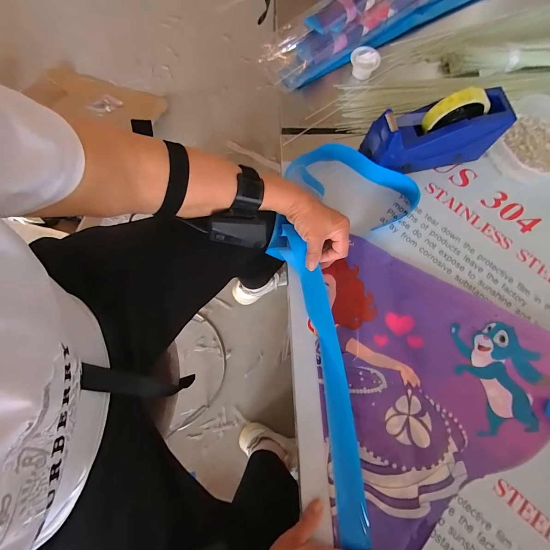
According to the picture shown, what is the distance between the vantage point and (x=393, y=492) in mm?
394

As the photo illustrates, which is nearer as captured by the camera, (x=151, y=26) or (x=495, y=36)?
(x=495, y=36)

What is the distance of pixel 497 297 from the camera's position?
0.464 meters

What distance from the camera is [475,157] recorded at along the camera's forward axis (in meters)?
0.512

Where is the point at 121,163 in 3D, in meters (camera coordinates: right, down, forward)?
(-0.139, -0.101, 0.265)

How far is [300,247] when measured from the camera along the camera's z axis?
44.0 cm

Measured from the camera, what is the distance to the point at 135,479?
1.150 feet

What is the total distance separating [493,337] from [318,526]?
36.0 cm

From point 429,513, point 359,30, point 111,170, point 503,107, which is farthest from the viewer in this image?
point 359,30

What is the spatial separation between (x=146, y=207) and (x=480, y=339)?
1.626 ft

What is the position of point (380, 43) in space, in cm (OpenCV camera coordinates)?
(20.6, -45.2, 57.4)

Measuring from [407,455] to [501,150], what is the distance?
527mm

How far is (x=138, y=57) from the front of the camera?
1.056 meters

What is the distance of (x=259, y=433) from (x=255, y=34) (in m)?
1.310

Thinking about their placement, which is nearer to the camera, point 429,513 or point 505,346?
point 429,513

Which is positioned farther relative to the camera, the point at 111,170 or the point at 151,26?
the point at 151,26

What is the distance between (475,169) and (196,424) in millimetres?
875

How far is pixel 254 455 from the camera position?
2.247 ft

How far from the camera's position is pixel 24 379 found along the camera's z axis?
0.181m

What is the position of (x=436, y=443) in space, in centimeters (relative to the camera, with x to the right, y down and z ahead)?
(22.5, 23.4, 40.9)

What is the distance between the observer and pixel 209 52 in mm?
1107

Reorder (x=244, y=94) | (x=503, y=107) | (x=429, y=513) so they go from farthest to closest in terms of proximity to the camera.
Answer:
(x=244, y=94) → (x=503, y=107) → (x=429, y=513)

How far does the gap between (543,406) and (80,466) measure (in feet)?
1.955
